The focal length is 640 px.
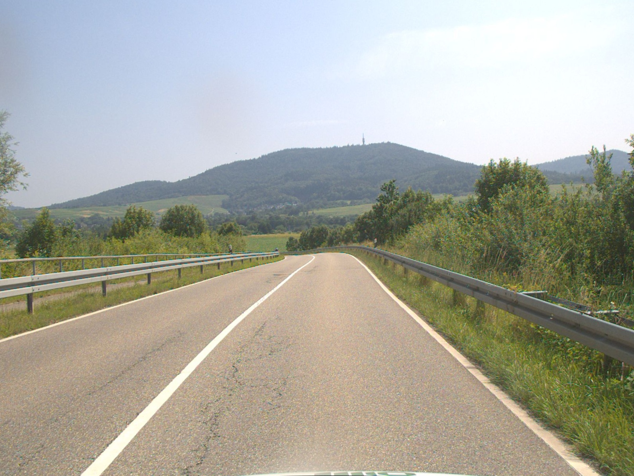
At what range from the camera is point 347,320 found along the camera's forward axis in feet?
34.9

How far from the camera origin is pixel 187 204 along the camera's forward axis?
199ft

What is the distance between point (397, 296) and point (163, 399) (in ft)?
30.9

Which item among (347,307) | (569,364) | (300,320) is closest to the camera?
(569,364)

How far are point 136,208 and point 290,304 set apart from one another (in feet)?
111

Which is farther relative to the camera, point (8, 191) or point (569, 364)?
point (8, 191)

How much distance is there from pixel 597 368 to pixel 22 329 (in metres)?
8.30

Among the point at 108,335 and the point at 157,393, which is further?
the point at 108,335

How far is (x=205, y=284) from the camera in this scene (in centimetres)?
2097

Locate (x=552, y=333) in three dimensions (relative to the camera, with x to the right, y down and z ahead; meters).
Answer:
(2.91, 1.12, 7.84)

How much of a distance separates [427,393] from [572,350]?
229cm

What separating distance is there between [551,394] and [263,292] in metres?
11.8

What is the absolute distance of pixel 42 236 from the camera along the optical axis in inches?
1192

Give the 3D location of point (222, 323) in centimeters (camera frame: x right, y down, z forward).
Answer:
(-153, 133, 1049)

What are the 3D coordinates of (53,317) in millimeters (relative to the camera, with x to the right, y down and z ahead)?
(-4706, 1352, 11539)

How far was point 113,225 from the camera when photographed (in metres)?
45.2

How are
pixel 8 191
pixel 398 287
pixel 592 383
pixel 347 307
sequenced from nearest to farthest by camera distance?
1. pixel 592 383
2. pixel 347 307
3. pixel 398 287
4. pixel 8 191

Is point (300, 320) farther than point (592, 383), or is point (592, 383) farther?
point (300, 320)

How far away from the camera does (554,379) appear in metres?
5.65

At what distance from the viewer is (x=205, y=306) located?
1337cm

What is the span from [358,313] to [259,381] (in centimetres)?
536

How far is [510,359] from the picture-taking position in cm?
644

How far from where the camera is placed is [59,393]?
5.86 meters
